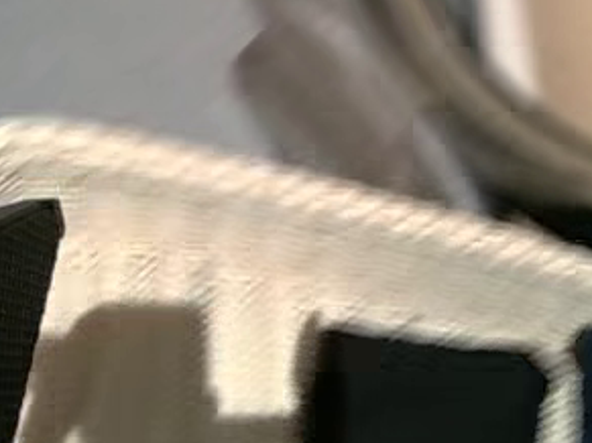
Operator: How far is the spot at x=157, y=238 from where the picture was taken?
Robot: 34.0 centimetres
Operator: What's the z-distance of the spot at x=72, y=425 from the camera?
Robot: 33.1 centimetres
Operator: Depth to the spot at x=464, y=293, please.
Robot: 36.2 centimetres
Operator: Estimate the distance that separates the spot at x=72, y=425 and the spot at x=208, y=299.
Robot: 7.6 centimetres
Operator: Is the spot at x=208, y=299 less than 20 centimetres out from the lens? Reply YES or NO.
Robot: NO
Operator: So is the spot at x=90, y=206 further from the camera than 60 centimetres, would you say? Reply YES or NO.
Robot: NO
